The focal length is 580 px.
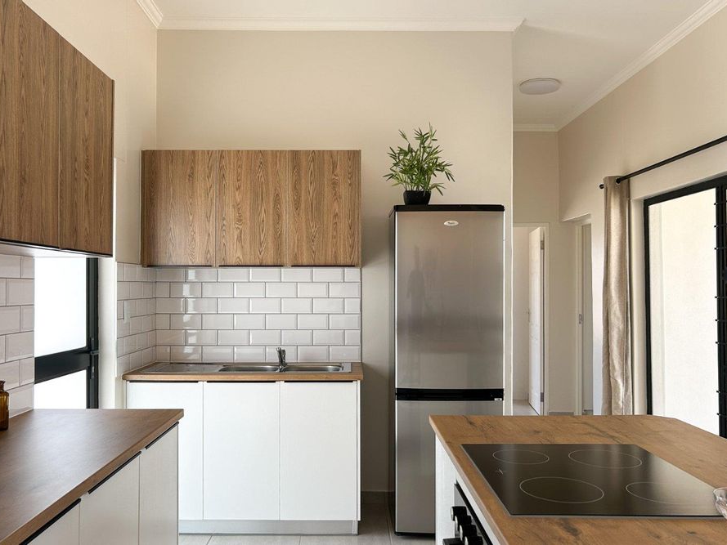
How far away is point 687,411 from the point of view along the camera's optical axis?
414 cm

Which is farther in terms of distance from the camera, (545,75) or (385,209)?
(545,75)

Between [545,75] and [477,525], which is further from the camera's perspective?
[545,75]

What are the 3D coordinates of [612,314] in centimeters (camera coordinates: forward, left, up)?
(445, -190, -32)

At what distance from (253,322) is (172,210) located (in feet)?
2.90

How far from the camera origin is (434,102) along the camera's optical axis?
386 centimetres

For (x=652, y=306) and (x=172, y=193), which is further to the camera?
(x=652, y=306)

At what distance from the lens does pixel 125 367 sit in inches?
128

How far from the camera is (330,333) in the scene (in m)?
3.77

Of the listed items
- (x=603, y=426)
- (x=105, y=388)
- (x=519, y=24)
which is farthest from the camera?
(x=519, y=24)

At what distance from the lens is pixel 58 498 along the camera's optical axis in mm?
1354

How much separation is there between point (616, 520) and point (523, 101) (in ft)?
15.2

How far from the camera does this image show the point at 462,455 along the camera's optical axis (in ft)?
5.58

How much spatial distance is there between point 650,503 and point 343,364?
2457 millimetres

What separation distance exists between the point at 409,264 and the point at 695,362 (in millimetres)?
2274

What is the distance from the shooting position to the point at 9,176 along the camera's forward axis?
5.24 feet

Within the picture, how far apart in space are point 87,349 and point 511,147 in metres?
2.85

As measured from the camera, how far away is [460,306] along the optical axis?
3255mm

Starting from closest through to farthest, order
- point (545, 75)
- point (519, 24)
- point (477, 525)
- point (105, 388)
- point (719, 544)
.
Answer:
point (719, 544) < point (477, 525) < point (105, 388) < point (519, 24) < point (545, 75)

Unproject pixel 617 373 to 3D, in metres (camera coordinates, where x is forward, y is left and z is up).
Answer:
(4.38, -1.90, -0.76)

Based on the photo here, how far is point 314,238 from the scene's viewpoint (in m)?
3.42

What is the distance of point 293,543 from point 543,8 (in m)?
3.48

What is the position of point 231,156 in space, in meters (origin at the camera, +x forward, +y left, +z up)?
(3.41, 0.79, 0.69)
